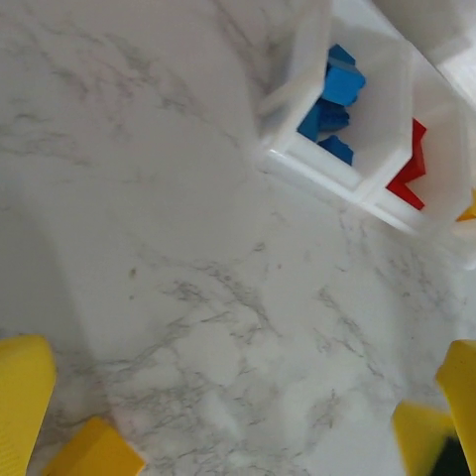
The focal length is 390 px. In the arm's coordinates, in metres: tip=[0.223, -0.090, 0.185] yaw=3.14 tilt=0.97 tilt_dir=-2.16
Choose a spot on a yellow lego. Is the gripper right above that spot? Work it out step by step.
Yellow lego: at (96, 451)
Where the gripper would land: (63, 339)
Offset right in the image ≈ 0.016 m
Offset up in the image ≈ -0.056 m
Image right, in the arm's axes = (cos(yaw), sin(yaw)) = (cos(3.14), sin(3.14)) = (-1.000, 0.002)
Image up, in the arm's axes = (-sin(yaw), cos(yaw)) = (-0.002, -1.000)
Move = offset right × image right + offset up × image up = 0.016 × (-1.000, 0.002) + (-0.056) × (-0.002, -1.000) = (-0.016, 0.056) m
New position = tip + move = (0.223, -0.090) + (-0.016, 0.056) = (0.207, -0.034) m
Distance to move = √((-0.016)² + 0.056²) = 0.058 m
Lined up (within 0.02 m)? 0.058 ≥ 0.02, so no
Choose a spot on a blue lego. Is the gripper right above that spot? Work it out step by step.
Blue lego: at (331, 144)
Where the gripper would land: (63, 339)
Offset right in the image ≈ 0.211 m
Offset up in the image ≈ 0.181 m
Image right, in the arm's axes = (cos(yaw), sin(yaw)) = (cos(3.14), sin(3.14)) = (-1.000, 0.002)
Image up, in the arm's axes = (-sin(yaw), cos(yaw)) = (-0.002, -1.000)
Move = offset right × image right + offset up × image up = 0.211 × (-1.000, 0.002) + 0.181 × (-0.002, -1.000) = (-0.211, -0.181) m
New position = tip + move = (0.223, -0.090) + (-0.211, -0.181) = (0.012, -0.271) m
Distance to move = √((-0.211)² + (-0.181)²) = 0.278 m
Lined up (within 0.02 m)? 0.278 ≥ 0.02, so no
